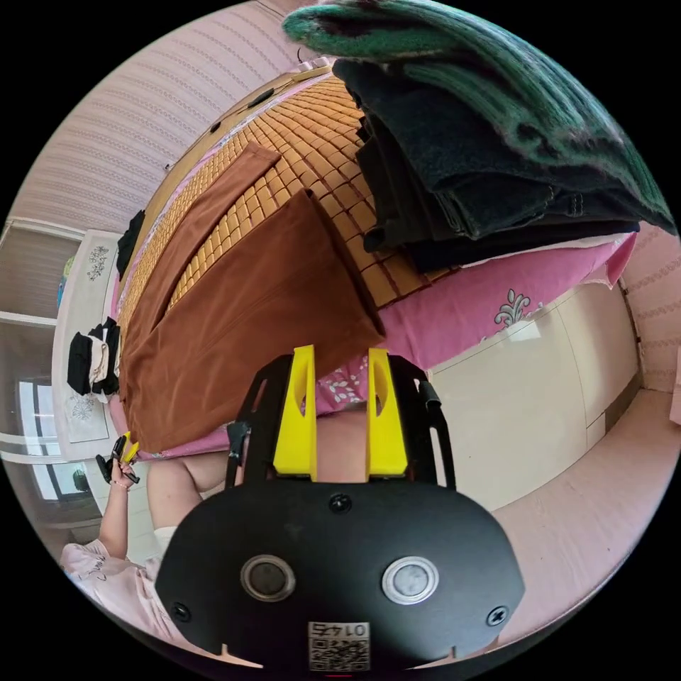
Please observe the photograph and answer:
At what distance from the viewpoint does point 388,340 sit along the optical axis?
20.0 cm

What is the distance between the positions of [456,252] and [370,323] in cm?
10.4

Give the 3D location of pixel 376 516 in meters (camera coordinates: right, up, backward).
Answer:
(0.010, -0.044, -0.040)

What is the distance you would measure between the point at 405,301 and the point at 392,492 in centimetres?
17.3

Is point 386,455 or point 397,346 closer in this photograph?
point 386,455

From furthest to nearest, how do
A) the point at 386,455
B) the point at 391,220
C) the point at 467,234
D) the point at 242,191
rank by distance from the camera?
the point at 242,191, the point at 391,220, the point at 467,234, the point at 386,455

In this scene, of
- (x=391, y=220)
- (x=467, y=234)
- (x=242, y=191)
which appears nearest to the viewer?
(x=467, y=234)

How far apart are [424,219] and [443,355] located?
13.6 cm

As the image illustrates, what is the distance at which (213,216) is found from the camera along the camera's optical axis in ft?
1.110

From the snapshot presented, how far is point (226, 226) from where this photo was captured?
0.312 metres

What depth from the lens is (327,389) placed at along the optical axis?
0.754 ft

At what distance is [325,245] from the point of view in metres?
0.208

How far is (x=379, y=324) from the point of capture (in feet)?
0.625

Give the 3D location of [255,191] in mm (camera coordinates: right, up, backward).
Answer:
(-155, 294, -290)

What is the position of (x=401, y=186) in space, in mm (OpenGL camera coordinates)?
(52, 130, -125)

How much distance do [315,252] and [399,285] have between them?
0.103m

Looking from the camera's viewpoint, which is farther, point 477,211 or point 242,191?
point 242,191

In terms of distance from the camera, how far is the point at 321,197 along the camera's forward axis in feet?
0.753

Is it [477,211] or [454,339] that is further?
[454,339]

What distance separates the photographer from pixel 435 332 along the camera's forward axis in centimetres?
18.7

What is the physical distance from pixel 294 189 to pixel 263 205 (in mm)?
62

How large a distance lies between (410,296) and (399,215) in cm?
7.7

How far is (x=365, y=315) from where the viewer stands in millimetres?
190
